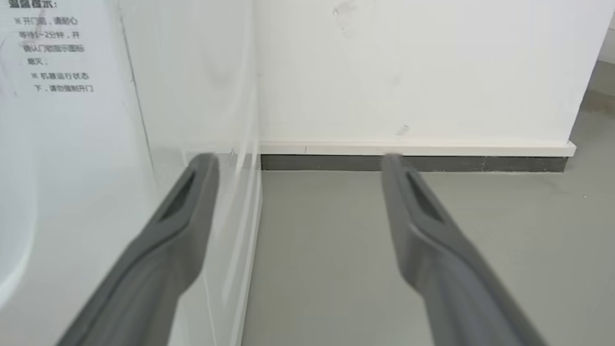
Q: Would you say the spot at pixel <41, 245> sits under 50 cm away from the camera?
A: Yes
Q: Need depth of the spot at pixel <238, 59> from the camera.
A: 51.9 cm
Q: Work out which of the spot at pixel <338, 193> and the spot at pixel <193, 108> is closer to the camera.
A: The spot at pixel <193, 108>
Q: Find the distance between the spot at pixel <612, 345> and the camera.
A: 59.1 cm
Q: From this vantage point, how far off is the spot at pixel <364, 135>?
A: 89.7 cm
